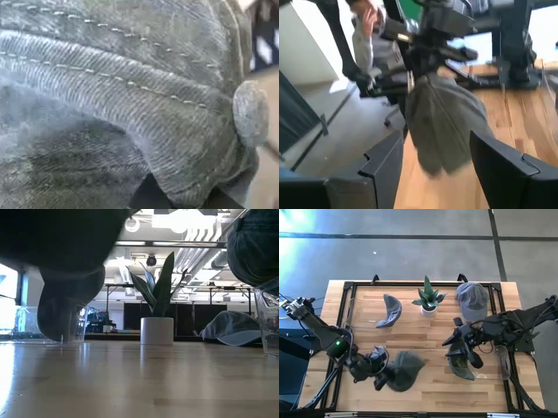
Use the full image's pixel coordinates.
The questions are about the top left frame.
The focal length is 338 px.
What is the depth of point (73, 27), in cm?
8.5
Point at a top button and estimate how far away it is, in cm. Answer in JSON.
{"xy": [250, 109], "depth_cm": 9.4}
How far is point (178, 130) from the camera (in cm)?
8.6
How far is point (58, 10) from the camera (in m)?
0.085
